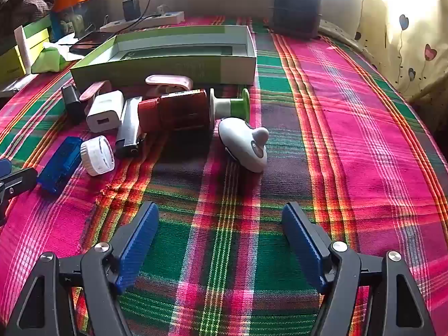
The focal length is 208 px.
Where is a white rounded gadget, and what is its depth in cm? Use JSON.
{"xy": [247, 144], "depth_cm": 12.6}
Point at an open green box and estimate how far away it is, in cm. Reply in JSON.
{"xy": [166, 67], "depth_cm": 21.1}
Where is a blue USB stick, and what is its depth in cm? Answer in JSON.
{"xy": [61, 165], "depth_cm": 13.2}
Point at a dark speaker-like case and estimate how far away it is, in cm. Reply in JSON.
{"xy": [296, 9], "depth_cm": 34.5}
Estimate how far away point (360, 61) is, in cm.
32.5
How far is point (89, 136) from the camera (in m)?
0.17
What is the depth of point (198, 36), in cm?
31.0
